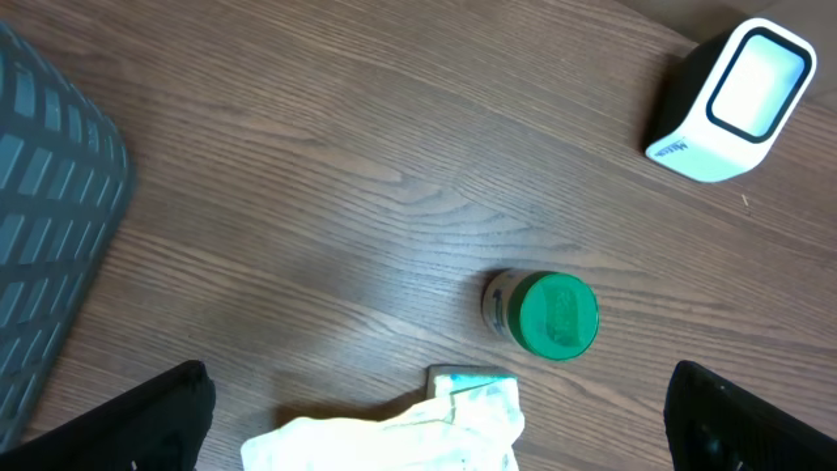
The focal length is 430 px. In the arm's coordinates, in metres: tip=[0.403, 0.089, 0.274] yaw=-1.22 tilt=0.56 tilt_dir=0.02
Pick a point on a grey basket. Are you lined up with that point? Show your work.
Grey basket: at (68, 172)
Spot straight below the gripper: (352, 297)
Offset right in the picture ≈ -0.160 m
Offset up in the picture ≈ 0.076 m
Picture right, in the arm's axes = (cos(yaw), sin(yaw)) = (cos(-1.22), sin(-1.22)) = (0.344, -0.939)
Picture up, in the arm's axes = (-sin(yaw), cos(yaw)) = (0.939, 0.344)
Move = offset right × picture right + offset up × picture up = -0.160 × (0.344, -0.939) + 0.076 × (0.939, 0.344) = (0.016, 0.176) m
Target = tip + move = (0.403, 0.089) + (0.016, 0.176) = (0.419, 0.265) m
Length of the move = √(0.016² + 0.176²) = 0.177 m
Lined up (within 0.02 m)? 0.177 ≥ 0.02, so no
